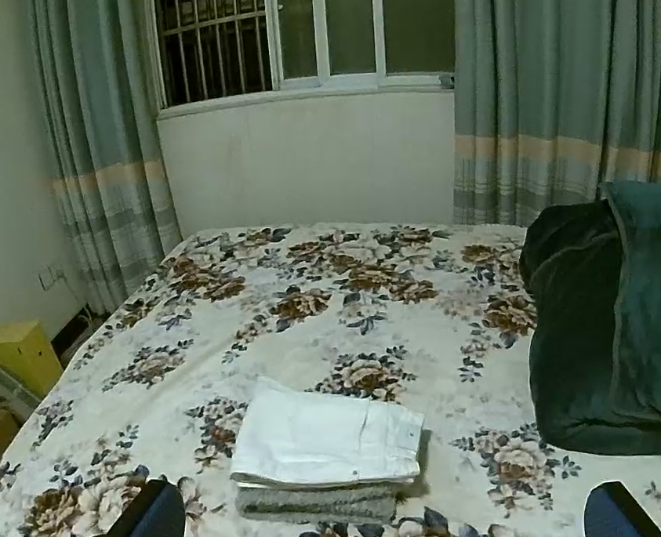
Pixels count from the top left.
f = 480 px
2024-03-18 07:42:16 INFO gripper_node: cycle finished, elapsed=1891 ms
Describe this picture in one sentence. Folded white and grey fabric items are stacked on a bed with a floral cover, with a dark green bundle of fabric to the right and a curtained window behind.
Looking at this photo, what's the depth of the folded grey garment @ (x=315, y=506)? 0.75 meters
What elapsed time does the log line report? 1891 ms
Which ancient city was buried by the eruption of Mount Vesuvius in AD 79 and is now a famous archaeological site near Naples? The city was Pompeii.
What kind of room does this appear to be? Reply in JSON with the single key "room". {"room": "bedroom"}
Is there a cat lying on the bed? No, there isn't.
